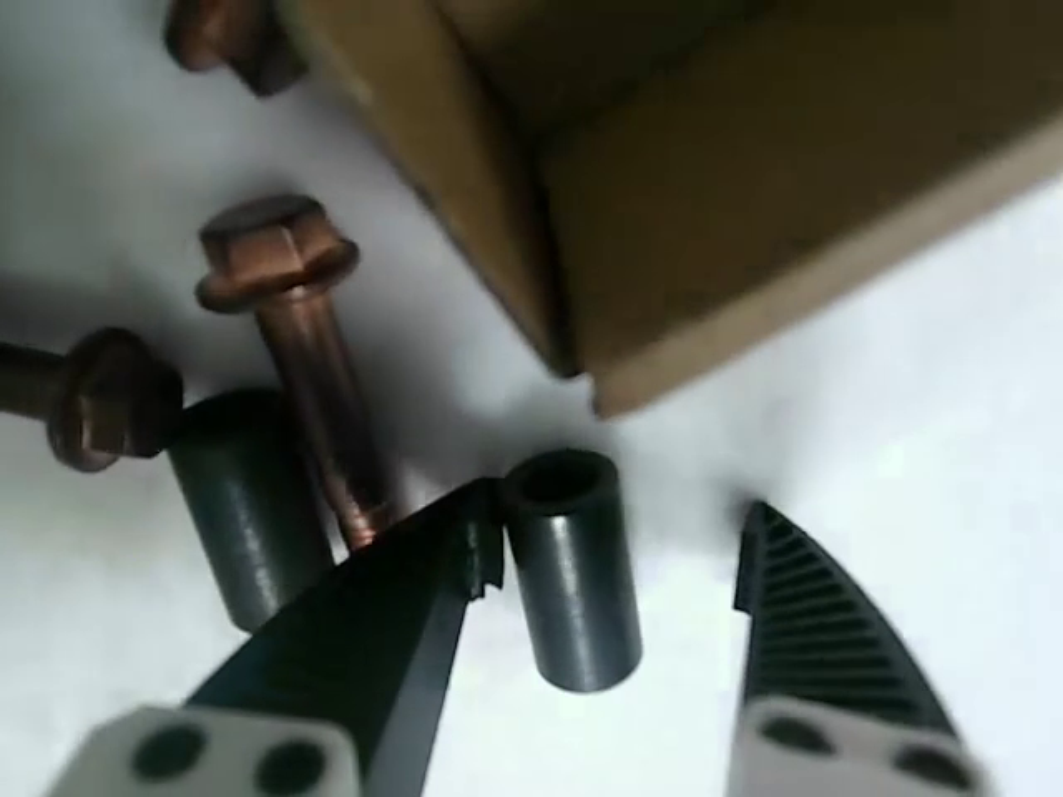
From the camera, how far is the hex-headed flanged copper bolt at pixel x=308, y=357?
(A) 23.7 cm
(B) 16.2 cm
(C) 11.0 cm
C
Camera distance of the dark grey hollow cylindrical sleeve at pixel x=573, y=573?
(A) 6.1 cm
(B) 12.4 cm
B
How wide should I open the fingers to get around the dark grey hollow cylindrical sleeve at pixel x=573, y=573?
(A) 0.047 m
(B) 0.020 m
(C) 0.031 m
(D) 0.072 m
B
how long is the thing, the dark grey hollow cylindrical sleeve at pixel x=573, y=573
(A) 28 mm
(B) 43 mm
B
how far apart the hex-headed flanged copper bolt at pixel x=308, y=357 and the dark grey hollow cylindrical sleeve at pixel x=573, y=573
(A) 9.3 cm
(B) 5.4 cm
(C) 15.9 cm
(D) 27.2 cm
B
